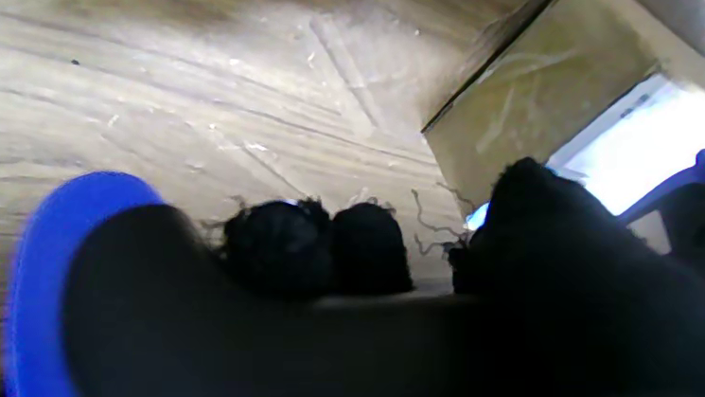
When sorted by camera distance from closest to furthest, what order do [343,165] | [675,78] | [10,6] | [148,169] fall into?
[10,6], [675,78], [148,169], [343,165]

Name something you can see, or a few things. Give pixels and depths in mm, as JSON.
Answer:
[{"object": "box", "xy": [553, 76], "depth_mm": 167}]

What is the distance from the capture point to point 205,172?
0.186 metres

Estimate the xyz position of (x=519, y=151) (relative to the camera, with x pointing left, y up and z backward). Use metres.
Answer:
(-0.055, 0.015, -0.173)

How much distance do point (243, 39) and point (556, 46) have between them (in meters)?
0.098

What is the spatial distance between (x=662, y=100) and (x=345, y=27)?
0.095 meters

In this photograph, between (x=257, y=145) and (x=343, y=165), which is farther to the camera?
(x=343, y=165)

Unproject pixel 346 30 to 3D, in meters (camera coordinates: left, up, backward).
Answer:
(0.002, 0.050, -0.157)

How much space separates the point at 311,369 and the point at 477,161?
0.424 ft

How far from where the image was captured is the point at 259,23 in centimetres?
14.4

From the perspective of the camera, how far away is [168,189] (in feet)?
0.613

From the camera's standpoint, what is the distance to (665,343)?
0.232ft

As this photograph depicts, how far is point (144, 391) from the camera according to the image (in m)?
0.066

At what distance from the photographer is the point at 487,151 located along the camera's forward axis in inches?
7.19

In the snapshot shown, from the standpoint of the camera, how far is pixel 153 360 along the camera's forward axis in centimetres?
6.9

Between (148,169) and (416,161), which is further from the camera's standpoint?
(416,161)

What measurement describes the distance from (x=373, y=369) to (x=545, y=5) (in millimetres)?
148

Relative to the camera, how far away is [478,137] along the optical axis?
0.611 feet
